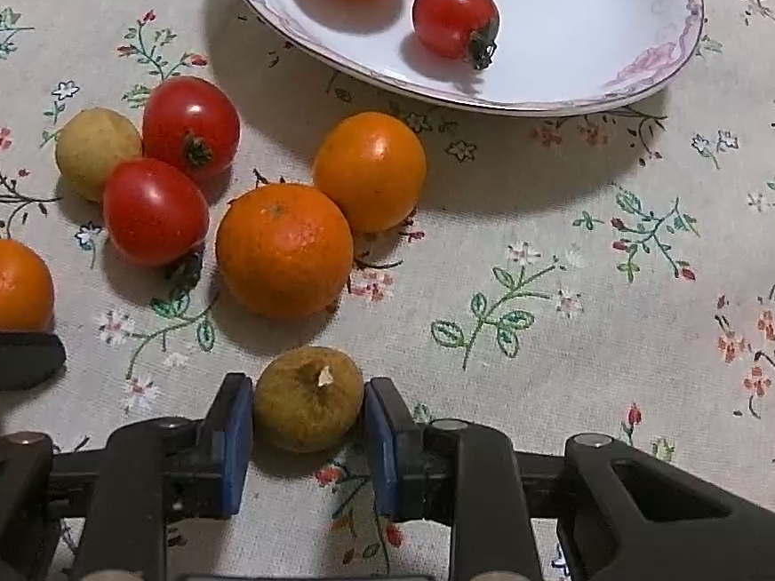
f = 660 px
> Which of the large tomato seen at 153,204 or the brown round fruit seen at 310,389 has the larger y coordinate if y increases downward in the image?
The brown round fruit.
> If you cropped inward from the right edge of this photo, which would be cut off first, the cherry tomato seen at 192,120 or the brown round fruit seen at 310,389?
The brown round fruit.
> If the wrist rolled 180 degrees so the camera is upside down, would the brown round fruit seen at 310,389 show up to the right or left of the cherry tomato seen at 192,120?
Left.
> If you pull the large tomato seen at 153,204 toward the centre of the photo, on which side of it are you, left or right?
Right.
